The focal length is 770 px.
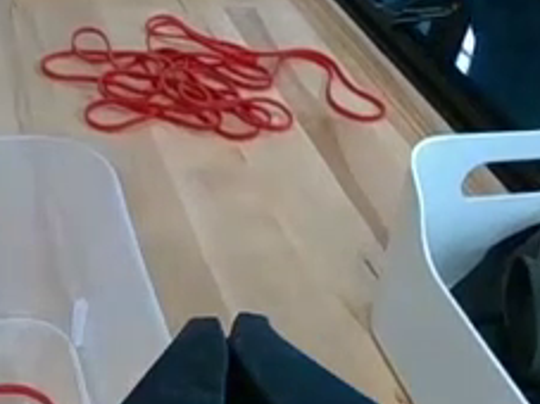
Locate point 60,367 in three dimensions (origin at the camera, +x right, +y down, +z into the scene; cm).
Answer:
(-7.8, 6.2, 27.9)

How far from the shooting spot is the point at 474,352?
0.857ft

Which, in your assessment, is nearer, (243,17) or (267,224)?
(267,224)

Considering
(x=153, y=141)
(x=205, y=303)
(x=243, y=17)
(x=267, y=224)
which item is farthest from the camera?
(x=243, y=17)

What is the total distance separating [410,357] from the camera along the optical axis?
0.301 m

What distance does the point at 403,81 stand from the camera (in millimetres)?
514

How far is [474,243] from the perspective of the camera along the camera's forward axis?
33.7 centimetres

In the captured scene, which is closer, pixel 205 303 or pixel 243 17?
pixel 205 303

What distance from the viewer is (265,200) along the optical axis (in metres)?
0.387

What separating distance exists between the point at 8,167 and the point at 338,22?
1.181 ft

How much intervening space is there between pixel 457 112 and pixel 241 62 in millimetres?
134

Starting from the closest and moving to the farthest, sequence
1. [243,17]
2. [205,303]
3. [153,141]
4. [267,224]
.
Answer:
[205,303]
[267,224]
[153,141]
[243,17]

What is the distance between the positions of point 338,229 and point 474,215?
0.236ft

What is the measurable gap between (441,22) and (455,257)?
26.7cm

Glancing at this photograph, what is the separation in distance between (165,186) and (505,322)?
171 mm

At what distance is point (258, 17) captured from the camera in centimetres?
54.5

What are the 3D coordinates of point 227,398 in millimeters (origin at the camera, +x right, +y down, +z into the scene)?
(-5, 20, 79)

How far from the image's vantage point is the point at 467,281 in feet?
1.071

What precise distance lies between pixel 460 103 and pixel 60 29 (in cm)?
25.0

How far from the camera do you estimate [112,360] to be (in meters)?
0.286

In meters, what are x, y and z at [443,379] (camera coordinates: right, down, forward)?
(0.060, 0.062, 0.281)

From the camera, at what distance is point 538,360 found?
259 mm
